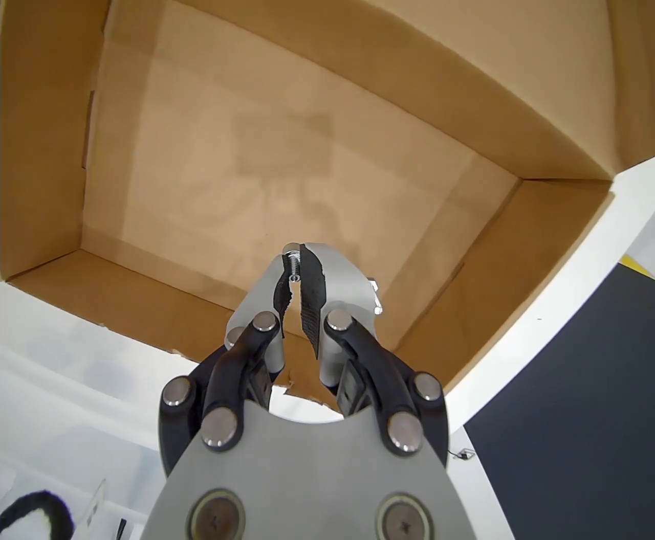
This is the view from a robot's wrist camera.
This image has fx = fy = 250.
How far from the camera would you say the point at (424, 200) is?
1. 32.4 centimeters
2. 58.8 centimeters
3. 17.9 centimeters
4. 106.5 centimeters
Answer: 3.
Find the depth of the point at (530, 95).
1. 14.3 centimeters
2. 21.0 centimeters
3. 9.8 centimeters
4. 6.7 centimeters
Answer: 3.
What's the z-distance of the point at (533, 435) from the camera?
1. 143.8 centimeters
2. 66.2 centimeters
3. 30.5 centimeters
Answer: 2.
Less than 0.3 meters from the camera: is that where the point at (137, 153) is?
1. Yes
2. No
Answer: 1.
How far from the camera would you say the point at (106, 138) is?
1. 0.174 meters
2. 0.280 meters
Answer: 1.
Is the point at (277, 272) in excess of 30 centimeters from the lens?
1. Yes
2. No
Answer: 2.
